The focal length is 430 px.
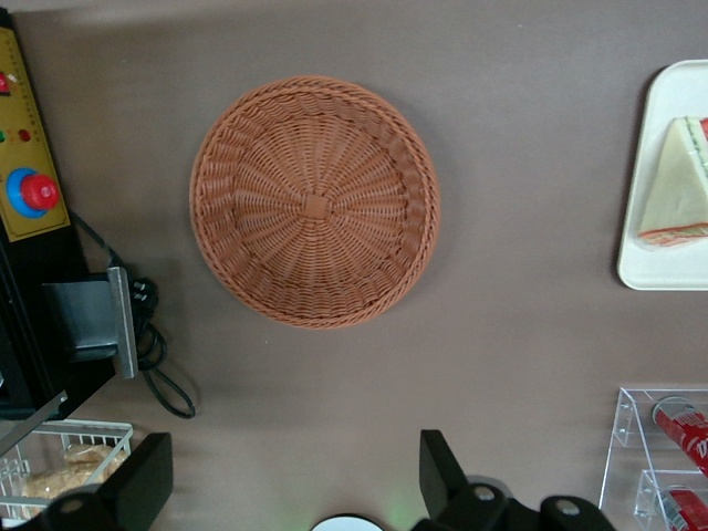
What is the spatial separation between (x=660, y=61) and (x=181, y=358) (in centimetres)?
71.6

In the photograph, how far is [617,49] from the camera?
470mm

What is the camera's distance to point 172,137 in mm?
534

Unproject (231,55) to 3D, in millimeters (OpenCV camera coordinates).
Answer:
(-147, -252, 499)

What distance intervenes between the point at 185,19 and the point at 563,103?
44.6 centimetres

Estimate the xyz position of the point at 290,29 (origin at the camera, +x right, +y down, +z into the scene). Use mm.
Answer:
(-76, -276, 486)

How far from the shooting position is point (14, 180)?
1.587 ft

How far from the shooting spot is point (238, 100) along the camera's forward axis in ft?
1.685

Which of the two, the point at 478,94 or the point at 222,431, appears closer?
the point at 478,94

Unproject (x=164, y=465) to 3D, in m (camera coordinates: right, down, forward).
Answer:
(-0.062, 0.062, 0.137)

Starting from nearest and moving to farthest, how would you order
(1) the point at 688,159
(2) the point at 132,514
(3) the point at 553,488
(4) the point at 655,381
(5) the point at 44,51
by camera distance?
(2) the point at 132,514
(1) the point at 688,159
(5) the point at 44,51
(4) the point at 655,381
(3) the point at 553,488

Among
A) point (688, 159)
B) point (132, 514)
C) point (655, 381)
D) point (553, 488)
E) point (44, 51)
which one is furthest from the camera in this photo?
point (553, 488)

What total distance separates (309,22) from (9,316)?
470 millimetres

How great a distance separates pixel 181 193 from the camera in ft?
1.822

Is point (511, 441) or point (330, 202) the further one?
point (511, 441)

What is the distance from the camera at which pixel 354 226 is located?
1.762ft

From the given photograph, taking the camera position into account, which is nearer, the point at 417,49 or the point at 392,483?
the point at 417,49

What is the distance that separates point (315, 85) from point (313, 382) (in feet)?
1.320

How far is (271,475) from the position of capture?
69.4 cm

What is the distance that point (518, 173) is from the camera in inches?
20.41

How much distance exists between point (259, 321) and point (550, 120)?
45.3 centimetres

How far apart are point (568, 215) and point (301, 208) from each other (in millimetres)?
331

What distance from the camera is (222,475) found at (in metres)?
0.702
